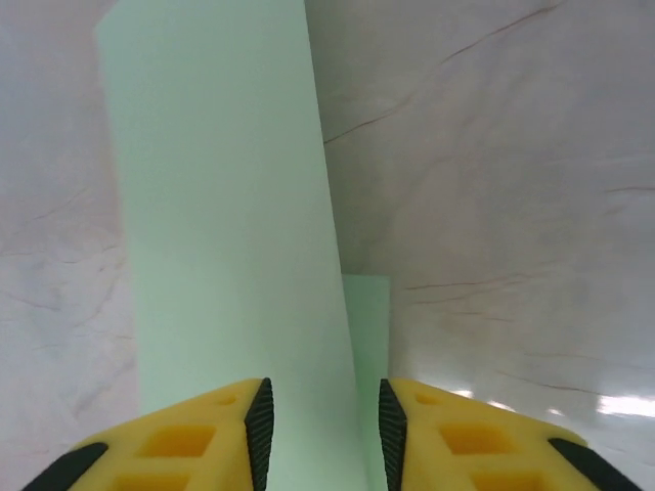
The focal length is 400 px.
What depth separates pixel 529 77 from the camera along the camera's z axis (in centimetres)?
9.4

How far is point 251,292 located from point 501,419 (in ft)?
0.287

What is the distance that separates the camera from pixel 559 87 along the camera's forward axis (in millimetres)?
92

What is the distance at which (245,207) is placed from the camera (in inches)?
5.16

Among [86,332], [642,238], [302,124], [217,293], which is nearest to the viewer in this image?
[642,238]

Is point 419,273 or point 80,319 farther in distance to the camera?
point 80,319

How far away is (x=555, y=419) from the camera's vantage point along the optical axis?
0.337ft

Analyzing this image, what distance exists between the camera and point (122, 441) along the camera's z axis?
6.3 cm

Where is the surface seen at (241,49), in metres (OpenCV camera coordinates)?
(-0.025, -0.061, 0.123)

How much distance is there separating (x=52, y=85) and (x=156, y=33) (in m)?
0.059

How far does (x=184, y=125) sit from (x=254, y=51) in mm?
35

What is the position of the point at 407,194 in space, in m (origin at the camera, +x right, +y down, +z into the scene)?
(0.024, -0.014, 0.110)

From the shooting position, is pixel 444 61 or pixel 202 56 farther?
pixel 202 56

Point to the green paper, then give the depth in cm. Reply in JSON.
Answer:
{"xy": [225, 204], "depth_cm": 13.4}

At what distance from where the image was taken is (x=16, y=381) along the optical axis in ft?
0.670

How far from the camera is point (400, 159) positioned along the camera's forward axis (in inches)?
4.30

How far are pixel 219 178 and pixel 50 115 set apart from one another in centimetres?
9.0

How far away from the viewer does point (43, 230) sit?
0.178 m
